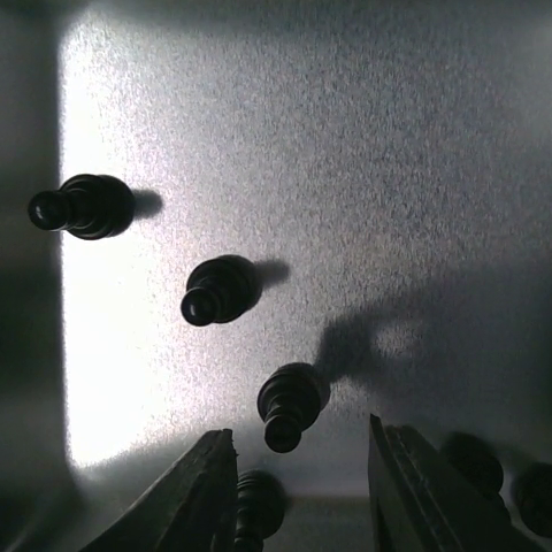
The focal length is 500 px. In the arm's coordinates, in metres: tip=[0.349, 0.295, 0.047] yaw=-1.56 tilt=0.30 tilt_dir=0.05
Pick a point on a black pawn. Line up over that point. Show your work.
Black pawn: pixel (288, 405)
Spot straight below the gripper: (315, 407)
Offset right in the picture ≈ -0.006 m
Offset up in the picture ≈ 0.001 m
Picture right, in the arm's axes = (cos(yaw), sin(yaw)) = (cos(-1.56), sin(-1.56)) = (0.011, -1.000)
Picture up, in the arm's axes = (-sin(yaw), cos(yaw)) = (1.000, 0.011)
Move = offset right × picture right + offset up × picture up = -0.006 × (0.011, -1.000) + 0.001 × (1.000, 0.011) = (0.001, 0.006) m
New position = tip + move = (0.349, 0.295) + (0.001, 0.006) = (0.350, 0.301) m
Distance to move = √(0.001² + 0.006²) = 0.006 m
Lined up before the move (within 0.02 m)? 0.006 < 0.02, so yes
